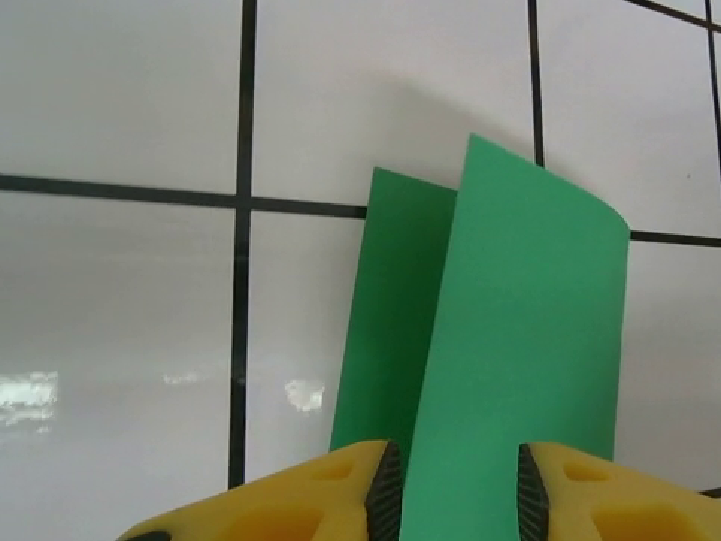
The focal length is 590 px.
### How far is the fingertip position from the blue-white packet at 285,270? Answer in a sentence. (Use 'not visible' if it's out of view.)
not visible

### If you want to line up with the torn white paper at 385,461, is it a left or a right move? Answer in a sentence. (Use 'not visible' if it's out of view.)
not visible

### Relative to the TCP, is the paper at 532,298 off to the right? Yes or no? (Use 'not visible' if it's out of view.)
Yes

